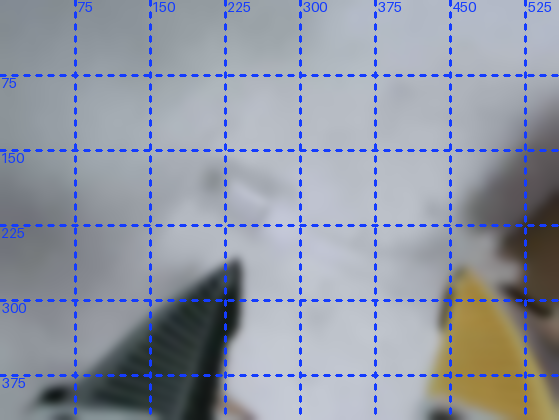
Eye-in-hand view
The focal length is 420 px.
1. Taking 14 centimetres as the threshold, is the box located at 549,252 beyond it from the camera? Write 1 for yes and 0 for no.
1
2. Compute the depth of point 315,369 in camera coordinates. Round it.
Approx. 23 centimetres
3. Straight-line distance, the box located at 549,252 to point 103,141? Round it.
Approx. 21 centimetres
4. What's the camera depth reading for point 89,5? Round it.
Approx. 19 centimetres
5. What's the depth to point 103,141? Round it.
Approx. 20 centimetres
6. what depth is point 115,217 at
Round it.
Approx. 21 centimetres
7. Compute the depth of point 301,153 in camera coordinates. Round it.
Approx. 21 centimetres
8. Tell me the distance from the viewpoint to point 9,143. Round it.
Approx. 19 centimetres
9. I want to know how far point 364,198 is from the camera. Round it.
Approx. 22 centimetres
